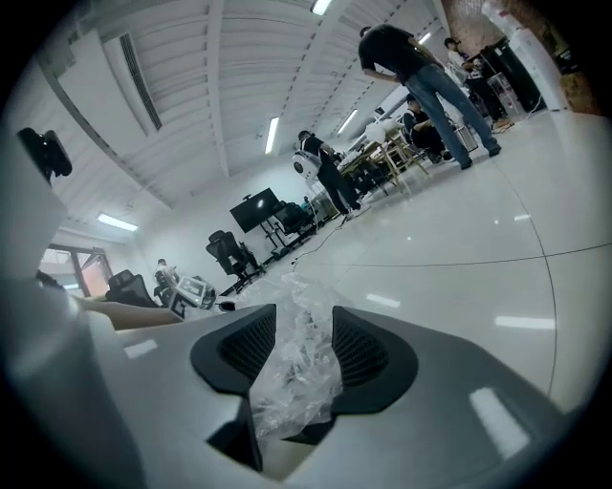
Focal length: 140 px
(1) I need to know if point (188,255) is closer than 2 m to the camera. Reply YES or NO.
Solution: NO.
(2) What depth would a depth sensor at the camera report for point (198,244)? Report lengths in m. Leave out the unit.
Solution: 3.21
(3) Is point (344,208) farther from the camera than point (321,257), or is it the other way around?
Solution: point (344,208)
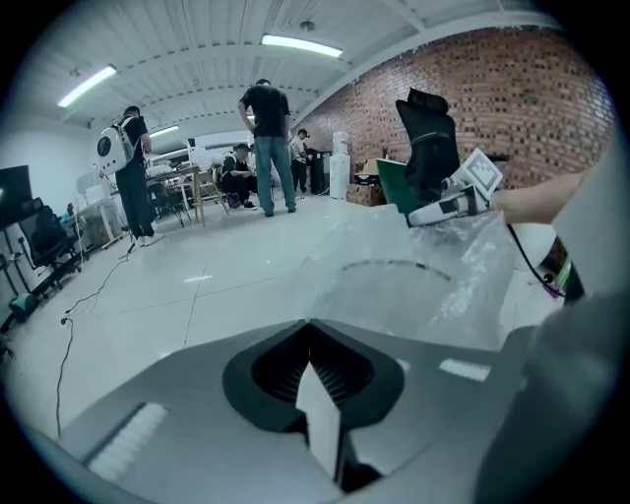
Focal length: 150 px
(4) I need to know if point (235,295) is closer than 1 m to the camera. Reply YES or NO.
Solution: YES.
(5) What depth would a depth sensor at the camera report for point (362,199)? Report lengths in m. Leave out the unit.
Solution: 2.19
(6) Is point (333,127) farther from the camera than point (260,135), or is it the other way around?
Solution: point (333,127)
